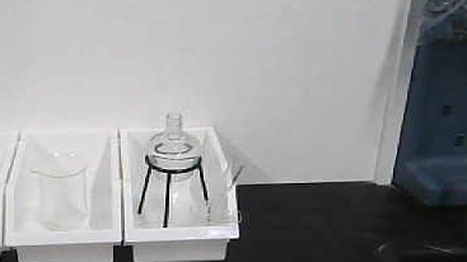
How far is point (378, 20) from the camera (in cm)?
98.3
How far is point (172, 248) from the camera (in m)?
0.860
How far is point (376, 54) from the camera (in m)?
1.003
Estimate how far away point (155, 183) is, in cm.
104.6
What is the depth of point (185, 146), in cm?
90.0
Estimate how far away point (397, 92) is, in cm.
101.7
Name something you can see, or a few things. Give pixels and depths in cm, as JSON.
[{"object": "black wire flask stand", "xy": [167, 191], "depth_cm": 103.2}, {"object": "blue pegboard drying rack", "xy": [452, 154], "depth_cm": 105.7}, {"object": "clear round-bottom flask", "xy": [172, 155], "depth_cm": 90.2}]
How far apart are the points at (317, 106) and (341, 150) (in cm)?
9.6
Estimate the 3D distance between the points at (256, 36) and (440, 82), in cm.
31.2
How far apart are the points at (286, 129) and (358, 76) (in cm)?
14.0
